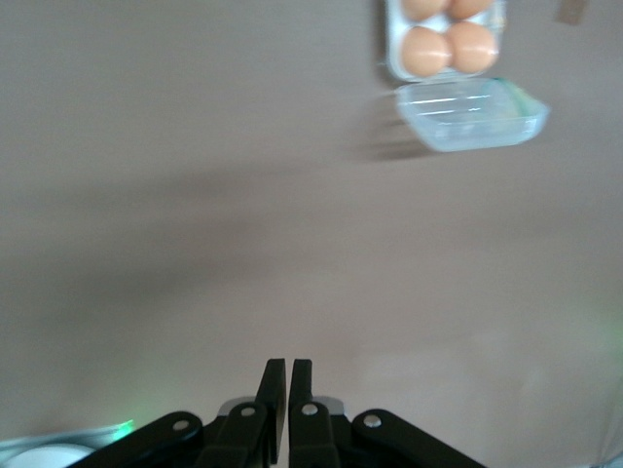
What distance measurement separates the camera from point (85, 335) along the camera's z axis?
464 mm

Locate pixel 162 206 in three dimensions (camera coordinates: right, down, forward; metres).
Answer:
(-0.167, -0.035, 0.413)

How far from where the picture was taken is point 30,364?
1.545 feet

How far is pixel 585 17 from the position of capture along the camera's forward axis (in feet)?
1.268

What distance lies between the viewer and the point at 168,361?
0.492 metres

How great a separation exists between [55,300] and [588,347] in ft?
2.425

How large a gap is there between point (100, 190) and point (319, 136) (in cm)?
24.0

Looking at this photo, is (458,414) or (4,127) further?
(458,414)

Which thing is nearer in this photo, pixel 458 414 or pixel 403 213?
pixel 403 213

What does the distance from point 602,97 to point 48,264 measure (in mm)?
653

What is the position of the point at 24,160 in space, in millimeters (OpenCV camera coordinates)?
(-294, -79, 379)

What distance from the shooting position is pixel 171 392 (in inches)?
20.16

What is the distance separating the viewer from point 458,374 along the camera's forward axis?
22.08 inches

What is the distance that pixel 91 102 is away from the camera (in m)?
0.366

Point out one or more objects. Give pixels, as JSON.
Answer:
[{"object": "lid", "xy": [472, 116]}]

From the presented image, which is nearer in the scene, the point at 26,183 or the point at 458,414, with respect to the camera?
the point at 26,183

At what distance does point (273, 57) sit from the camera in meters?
0.369

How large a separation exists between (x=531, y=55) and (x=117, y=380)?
0.630m
